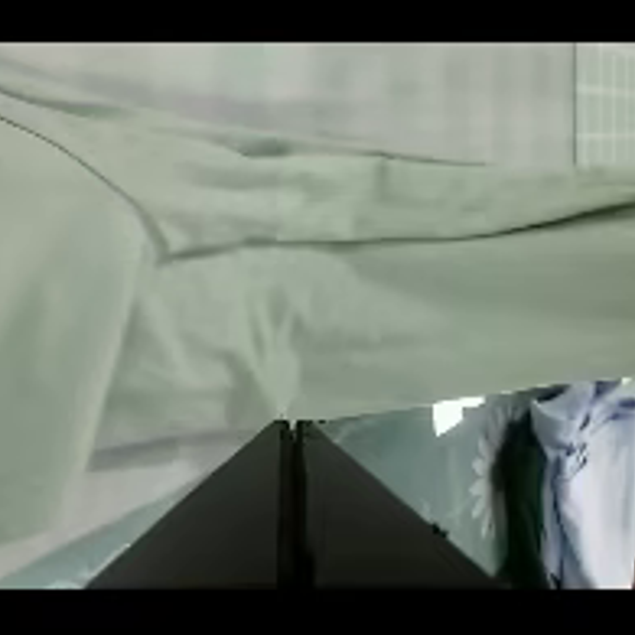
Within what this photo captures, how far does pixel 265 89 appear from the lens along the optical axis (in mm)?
394

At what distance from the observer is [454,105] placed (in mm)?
547

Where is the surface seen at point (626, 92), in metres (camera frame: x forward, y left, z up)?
(0.824, -0.322, 0.234)

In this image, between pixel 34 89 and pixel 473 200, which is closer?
pixel 34 89

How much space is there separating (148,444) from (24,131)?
14.1 centimetres

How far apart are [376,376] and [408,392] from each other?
4.2 centimetres

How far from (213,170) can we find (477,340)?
275mm

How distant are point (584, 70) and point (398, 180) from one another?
33.7cm

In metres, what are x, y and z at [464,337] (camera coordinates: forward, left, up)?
(0.559, -0.104, -0.014)

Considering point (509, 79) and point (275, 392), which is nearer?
point (275, 392)

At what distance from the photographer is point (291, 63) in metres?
0.406

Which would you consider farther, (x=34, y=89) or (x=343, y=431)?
(x=343, y=431)

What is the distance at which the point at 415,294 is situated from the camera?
507 mm

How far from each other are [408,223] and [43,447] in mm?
279

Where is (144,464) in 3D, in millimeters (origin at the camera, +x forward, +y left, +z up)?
(345, 77, -65)

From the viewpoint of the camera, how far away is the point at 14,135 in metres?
0.290

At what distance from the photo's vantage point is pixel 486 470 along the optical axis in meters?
0.631

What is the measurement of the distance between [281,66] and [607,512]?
1.718ft

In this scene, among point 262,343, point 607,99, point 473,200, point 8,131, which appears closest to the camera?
point 8,131

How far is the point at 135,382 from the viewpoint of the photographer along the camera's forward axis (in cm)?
33.9

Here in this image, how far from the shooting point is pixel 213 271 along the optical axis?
37.5 cm

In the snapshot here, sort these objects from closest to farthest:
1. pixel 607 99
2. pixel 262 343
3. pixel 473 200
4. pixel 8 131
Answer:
pixel 8 131 < pixel 262 343 < pixel 473 200 < pixel 607 99

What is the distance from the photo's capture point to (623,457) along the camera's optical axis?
0.742 meters
